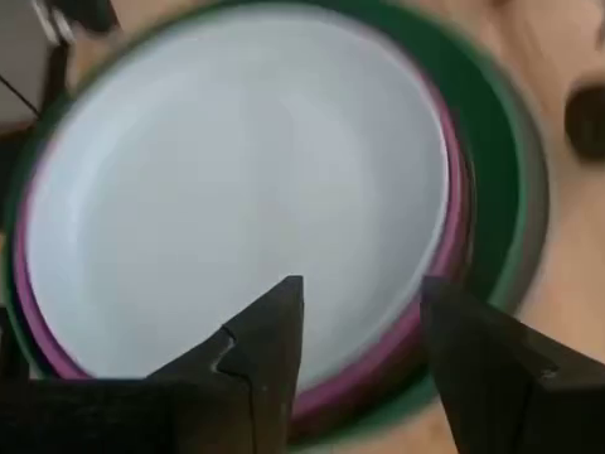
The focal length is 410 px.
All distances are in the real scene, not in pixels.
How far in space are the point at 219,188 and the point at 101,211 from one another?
0.061 metres

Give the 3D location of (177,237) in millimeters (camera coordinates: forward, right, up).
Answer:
(201, -59, -5)

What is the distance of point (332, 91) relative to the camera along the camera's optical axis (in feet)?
0.645

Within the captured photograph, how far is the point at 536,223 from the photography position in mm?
168

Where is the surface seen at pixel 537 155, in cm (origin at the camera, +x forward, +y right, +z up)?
(18.1, 10.9, 3.3)

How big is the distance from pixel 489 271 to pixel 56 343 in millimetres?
178

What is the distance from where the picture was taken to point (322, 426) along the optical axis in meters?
0.145

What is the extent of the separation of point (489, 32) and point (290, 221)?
0.181 metres

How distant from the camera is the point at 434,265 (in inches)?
5.83

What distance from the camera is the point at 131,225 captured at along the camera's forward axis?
207 millimetres

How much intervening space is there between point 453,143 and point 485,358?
4.31 inches

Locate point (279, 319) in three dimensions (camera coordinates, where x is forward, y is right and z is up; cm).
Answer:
(7.9, -0.4, -1.8)

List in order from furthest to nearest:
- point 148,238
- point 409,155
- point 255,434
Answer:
point 148,238, point 409,155, point 255,434

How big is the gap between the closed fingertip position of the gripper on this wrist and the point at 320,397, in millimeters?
54

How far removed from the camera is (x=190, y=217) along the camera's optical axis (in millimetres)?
203

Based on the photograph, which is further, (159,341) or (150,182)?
(150,182)

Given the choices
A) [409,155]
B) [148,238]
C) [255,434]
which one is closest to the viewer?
[255,434]

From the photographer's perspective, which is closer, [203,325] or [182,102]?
[203,325]

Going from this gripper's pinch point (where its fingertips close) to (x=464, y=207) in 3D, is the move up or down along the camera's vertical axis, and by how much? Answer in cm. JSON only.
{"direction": "up", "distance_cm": 2.5}

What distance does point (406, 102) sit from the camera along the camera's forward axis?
6.88 inches

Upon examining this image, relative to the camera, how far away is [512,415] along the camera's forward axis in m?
0.061

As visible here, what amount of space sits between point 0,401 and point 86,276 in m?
0.181

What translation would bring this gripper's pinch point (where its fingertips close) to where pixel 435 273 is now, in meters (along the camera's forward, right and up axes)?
(0.038, 0.029, 0.001)

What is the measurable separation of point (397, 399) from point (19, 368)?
207mm

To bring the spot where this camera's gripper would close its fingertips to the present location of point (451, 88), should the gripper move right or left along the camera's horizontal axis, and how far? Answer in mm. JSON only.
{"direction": "right", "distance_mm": 54}

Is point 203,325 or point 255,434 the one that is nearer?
point 255,434

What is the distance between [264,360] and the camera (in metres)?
0.066
